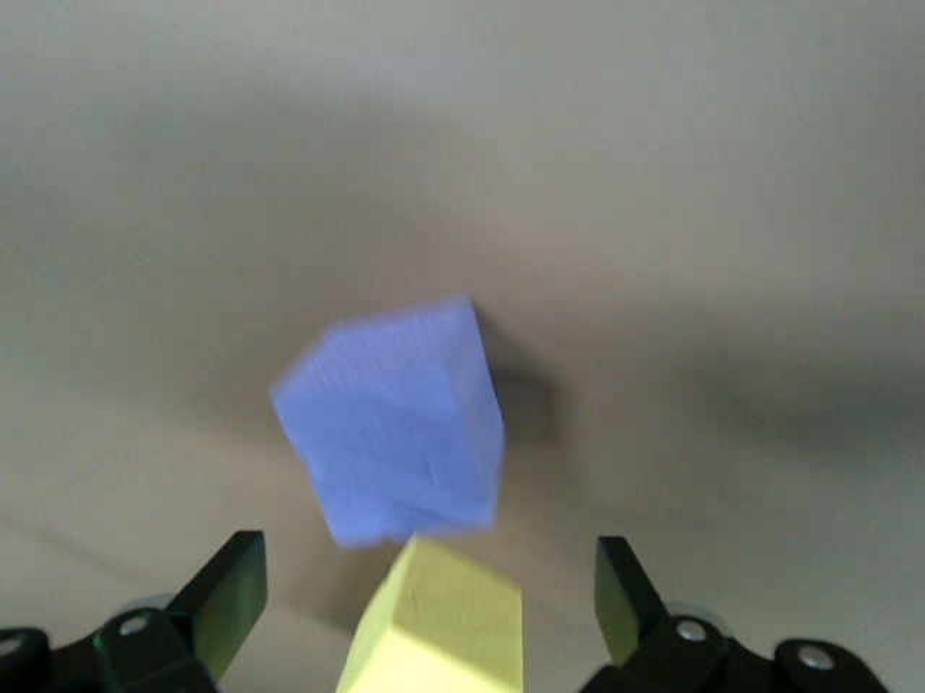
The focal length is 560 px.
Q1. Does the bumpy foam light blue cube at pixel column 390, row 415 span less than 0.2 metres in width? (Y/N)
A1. Y

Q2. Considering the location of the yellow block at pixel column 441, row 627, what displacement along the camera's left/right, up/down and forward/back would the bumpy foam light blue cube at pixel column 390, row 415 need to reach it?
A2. right by 0.013 metres / down by 0.092 metres / forward by 0.055 metres

